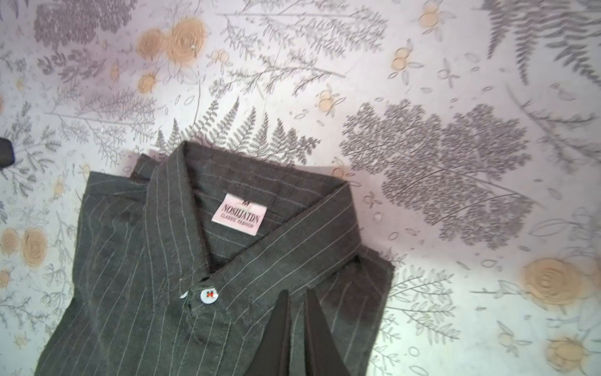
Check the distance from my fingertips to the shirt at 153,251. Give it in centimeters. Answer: That's about 12.6 centimeters.
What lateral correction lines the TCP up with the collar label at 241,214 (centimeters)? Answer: I'd say 3.9 centimeters to the left.
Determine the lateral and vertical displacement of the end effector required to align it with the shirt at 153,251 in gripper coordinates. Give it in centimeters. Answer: Move the gripper 10.7 centimeters to the left and 2.7 centimeters down.
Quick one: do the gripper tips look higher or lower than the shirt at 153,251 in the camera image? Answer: In the camera image, the gripper tips appear lower than the shirt at 153,251.
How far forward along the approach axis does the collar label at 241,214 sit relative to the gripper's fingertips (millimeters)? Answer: Roughly 64 millimeters ahead of the tips.
